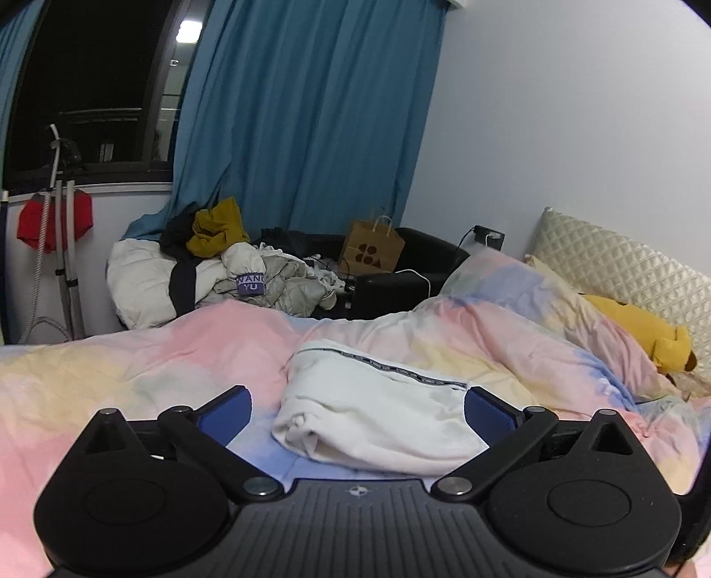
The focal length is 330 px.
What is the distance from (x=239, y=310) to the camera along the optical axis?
2.380ft

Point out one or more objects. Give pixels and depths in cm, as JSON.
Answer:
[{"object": "blue curtain", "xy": [311, 111], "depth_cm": 162.9}]

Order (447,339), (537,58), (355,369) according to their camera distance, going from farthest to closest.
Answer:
1. (537,58)
2. (447,339)
3. (355,369)

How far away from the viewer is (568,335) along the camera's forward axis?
3.057 ft

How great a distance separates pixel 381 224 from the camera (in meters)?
1.906

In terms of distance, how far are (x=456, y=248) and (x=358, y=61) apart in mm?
1269

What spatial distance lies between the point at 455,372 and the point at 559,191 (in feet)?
3.749

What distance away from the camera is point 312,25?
1325 mm

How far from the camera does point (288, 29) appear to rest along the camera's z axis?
1.274m

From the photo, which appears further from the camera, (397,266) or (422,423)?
(397,266)

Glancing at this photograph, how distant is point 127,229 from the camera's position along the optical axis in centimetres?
126.4

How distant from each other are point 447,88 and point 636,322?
5.902 feet

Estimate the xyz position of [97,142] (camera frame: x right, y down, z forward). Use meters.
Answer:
(-1.378, -0.883, 1.169)

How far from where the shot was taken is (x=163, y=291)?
1.058 m

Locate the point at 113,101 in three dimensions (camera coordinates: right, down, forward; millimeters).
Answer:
(-1291, -1098, 1116)

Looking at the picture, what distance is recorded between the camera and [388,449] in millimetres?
455

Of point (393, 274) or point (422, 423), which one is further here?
point (393, 274)

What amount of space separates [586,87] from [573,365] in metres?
1.372
